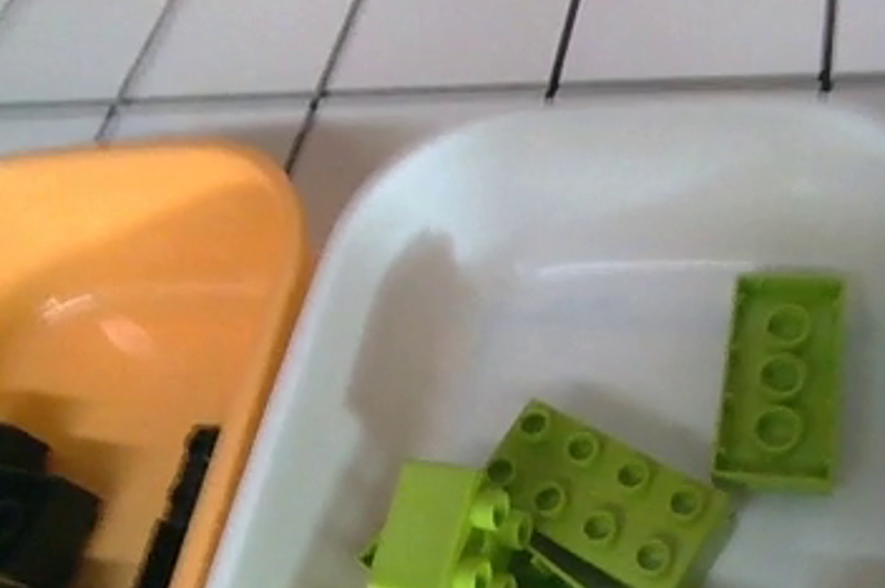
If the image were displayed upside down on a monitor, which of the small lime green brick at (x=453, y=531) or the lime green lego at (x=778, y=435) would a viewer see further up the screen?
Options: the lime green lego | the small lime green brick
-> the small lime green brick
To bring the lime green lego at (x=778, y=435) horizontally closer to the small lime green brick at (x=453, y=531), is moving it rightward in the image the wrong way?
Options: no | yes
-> yes
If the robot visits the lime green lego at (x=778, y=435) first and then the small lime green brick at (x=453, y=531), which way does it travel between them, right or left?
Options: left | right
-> left
